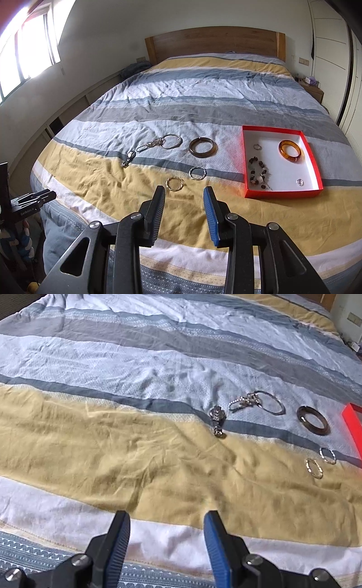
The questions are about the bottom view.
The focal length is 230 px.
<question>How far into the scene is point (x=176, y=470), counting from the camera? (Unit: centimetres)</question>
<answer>27.6</answer>
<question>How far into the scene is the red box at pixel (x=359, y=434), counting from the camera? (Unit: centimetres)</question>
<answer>38.2</answer>
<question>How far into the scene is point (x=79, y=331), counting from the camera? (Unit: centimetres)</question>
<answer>51.1</answer>
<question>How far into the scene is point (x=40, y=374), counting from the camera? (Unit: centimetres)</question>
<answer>36.0</answer>
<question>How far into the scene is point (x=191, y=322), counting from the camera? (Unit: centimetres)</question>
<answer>66.0</answer>
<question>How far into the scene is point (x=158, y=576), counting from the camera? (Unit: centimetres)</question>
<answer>17.9</answer>
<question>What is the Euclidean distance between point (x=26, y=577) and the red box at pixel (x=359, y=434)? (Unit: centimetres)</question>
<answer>54.7</answer>
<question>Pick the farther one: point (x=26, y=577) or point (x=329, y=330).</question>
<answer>point (x=329, y=330)</answer>
